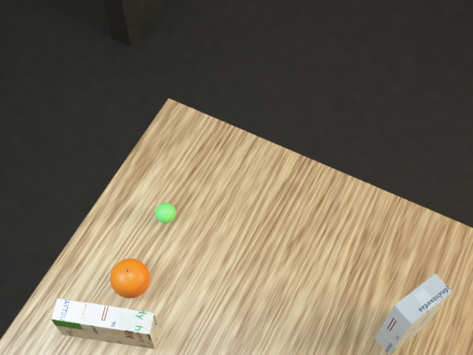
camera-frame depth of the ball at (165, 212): 4.2 ft
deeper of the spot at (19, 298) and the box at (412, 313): the spot at (19, 298)
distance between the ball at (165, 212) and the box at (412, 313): 1.6 ft
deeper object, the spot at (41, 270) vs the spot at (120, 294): the spot at (41, 270)
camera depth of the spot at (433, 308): 3.5 ft
